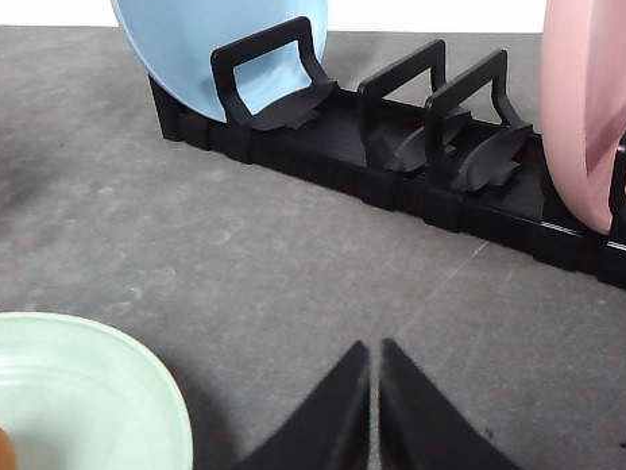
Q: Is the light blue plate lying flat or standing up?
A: The light blue plate is standing up on its edge.
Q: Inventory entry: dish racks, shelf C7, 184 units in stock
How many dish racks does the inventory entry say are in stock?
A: 184 units
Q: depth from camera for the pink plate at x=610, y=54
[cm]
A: 34.0 cm, roughly.
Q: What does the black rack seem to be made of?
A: Black plastic
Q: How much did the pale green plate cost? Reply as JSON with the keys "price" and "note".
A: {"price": null, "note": "The photo can't show what the plate cost."}
